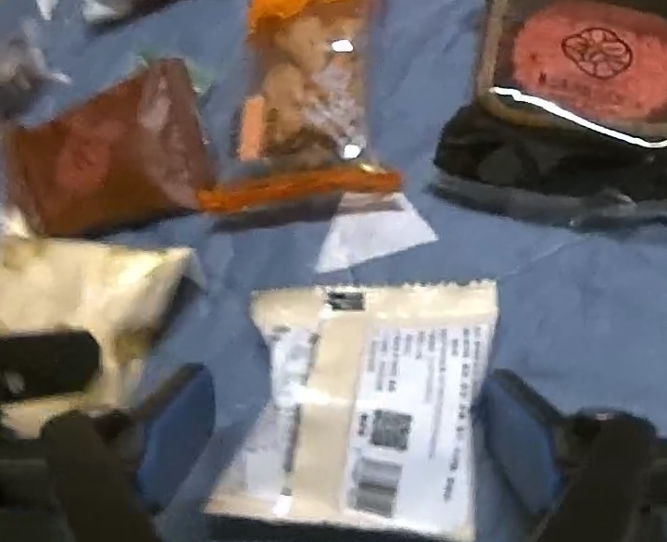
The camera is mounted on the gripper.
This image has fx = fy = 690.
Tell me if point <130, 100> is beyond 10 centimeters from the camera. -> Yes
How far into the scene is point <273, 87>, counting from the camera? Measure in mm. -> Point <273, 87> sits about 212 millimeters away.
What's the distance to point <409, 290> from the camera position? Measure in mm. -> I'd estimate 182 millimeters.
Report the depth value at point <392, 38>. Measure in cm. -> 23 centimeters or so.
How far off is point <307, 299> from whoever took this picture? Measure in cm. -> It's about 19 centimeters away.
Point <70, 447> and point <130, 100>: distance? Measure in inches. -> That's roughly 7 inches.
